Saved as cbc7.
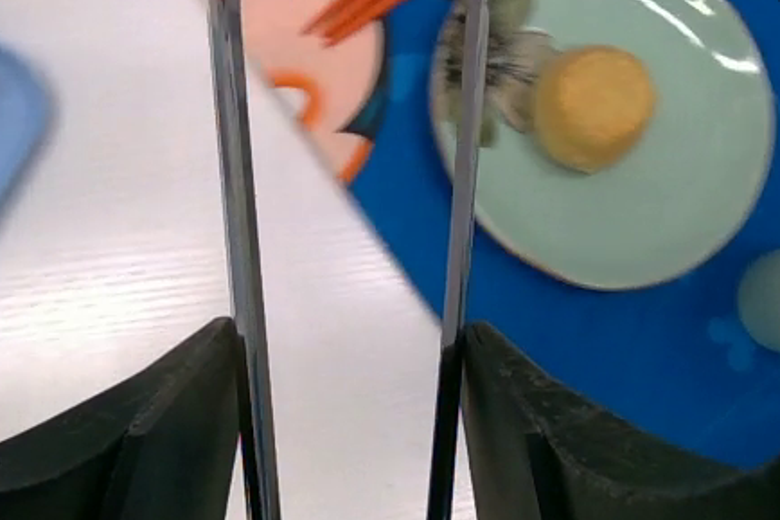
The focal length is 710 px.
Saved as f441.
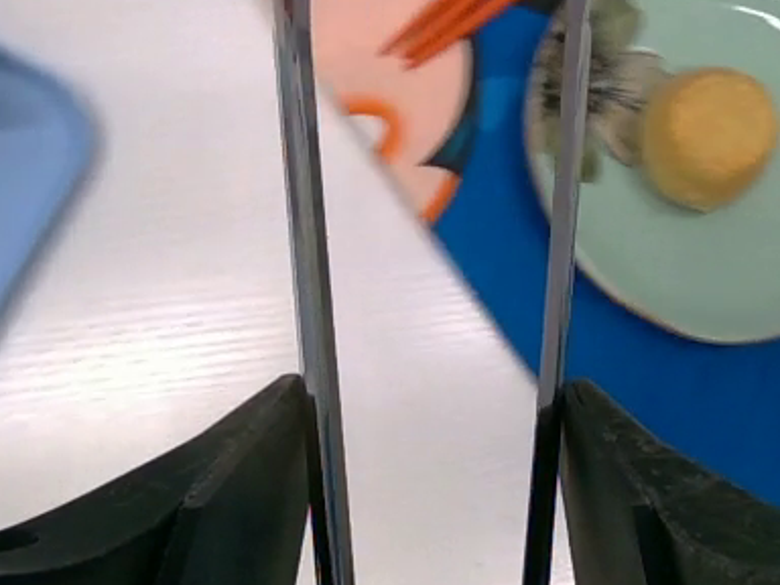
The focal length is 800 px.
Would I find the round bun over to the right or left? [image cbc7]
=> right
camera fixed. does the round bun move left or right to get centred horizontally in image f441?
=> left
